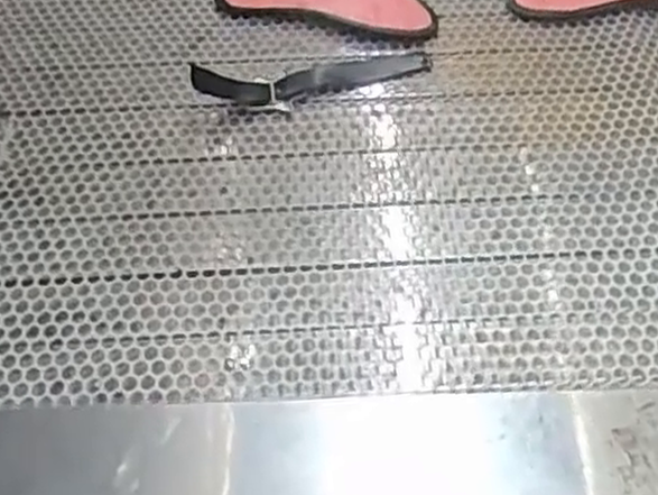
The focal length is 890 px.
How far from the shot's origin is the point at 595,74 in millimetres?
887

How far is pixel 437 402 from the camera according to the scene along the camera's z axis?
2.087 feet

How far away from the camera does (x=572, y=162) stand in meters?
0.827

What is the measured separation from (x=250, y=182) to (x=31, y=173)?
21.0 cm

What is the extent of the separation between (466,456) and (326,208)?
11.10 inches

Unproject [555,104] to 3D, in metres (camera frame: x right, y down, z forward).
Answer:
(0.223, -0.140, 0.867)

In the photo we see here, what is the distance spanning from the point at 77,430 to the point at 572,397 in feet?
1.161

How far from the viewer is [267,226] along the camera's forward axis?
797mm

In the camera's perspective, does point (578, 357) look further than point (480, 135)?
No

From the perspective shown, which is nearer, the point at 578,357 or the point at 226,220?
the point at 578,357

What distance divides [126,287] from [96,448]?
0.168 meters

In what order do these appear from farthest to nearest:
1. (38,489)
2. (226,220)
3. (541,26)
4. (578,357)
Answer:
1. (541,26)
2. (226,220)
3. (578,357)
4. (38,489)

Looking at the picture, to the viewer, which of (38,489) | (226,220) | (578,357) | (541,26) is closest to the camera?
(38,489)

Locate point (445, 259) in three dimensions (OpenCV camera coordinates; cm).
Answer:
(10.3, 1.1, 78.9)

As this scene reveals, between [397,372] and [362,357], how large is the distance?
0.030m

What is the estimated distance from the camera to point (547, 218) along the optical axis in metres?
0.796

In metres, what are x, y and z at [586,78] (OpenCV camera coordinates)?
(0.261, -0.171, 0.889)

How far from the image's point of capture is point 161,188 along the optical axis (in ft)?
2.709

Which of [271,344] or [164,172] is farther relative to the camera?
[164,172]

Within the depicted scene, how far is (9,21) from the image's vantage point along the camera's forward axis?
96.7cm

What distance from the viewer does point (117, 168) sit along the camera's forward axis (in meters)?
0.843

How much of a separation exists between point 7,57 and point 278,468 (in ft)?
1.798

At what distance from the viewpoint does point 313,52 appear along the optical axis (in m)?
0.914
